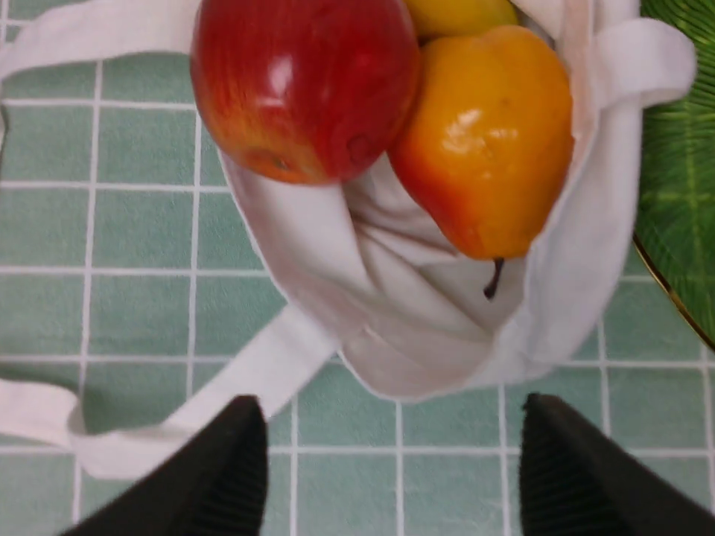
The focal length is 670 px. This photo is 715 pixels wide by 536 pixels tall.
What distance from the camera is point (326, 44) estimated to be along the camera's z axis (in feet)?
0.687

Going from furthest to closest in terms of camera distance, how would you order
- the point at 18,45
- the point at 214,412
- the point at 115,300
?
the point at 115,300, the point at 18,45, the point at 214,412

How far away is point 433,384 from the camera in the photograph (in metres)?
0.235

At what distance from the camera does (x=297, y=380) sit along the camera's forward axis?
241 millimetres

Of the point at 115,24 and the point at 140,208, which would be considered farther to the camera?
the point at 140,208

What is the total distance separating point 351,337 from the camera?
0.250 m

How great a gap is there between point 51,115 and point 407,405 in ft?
0.714

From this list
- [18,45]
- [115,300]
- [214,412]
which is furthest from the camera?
[115,300]

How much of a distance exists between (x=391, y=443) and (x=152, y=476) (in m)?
0.226

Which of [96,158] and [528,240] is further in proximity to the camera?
[96,158]

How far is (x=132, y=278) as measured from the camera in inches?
12.46

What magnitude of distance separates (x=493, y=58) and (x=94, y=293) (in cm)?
20.4

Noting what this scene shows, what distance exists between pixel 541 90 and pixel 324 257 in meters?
0.108

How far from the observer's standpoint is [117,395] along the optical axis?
307 millimetres

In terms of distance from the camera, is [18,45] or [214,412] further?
[18,45]

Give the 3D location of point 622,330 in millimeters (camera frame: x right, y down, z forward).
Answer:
(125, 29, 314)

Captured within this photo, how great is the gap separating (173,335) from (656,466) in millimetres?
229

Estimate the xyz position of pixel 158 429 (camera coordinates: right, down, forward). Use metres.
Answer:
(-0.074, 0.060, 0.252)

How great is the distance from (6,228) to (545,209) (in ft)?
0.798

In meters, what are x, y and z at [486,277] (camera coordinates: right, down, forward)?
(0.061, 0.004, 0.313)

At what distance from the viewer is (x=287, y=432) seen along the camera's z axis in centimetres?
30.5

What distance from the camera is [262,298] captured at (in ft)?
1.033

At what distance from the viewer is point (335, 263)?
11.04 inches
